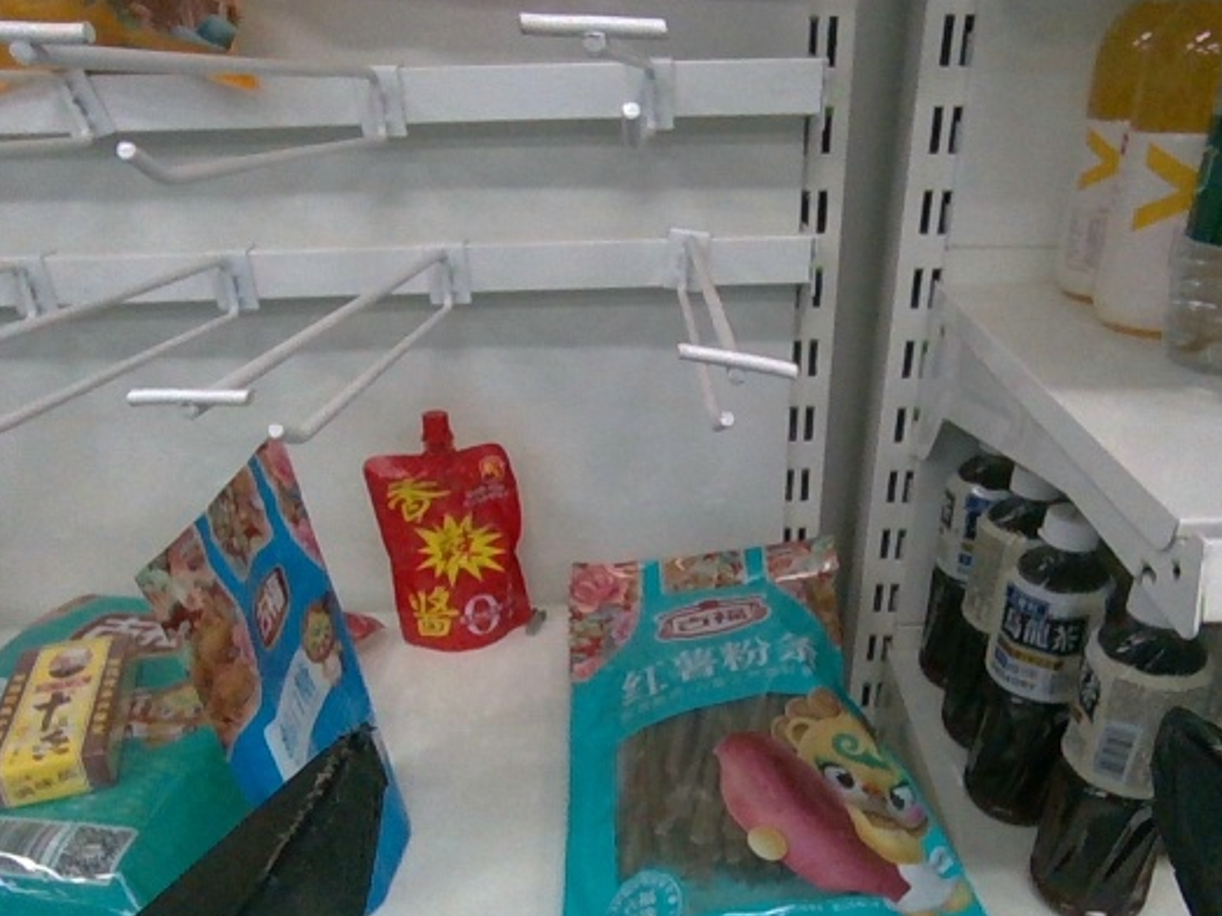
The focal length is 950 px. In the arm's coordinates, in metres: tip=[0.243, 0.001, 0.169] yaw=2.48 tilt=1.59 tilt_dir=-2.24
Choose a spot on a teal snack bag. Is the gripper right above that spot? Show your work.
Teal snack bag: at (762, 877)
Where the gripper would land: below the picture
Error right in the picture ≈ 0.030 m
Error up in the picture ≈ 0.231 m
Picture right, in the arm's axes = (cos(yaw), sin(yaw)) = (cos(2.48), sin(2.48)) = (-0.789, 0.614)
Picture up, in the arm's axes = (-sin(yaw), cos(yaw)) = (-0.614, -0.789)
Move = error right × picture right + error up × picture up = 0.030 × (-0.789, 0.614) + 0.231 × (-0.614, -0.789) = (-0.166, -0.164) m
New position = tip + move = (0.243, 0.001) + (-0.166, -0.164) = (0.077, -0.163) m
Distance to move = √((-0.166)² + (-0.164)²) = 0.233 m
Lined up (within 0.02 m)? 0.233 ≥ 0.02, so no
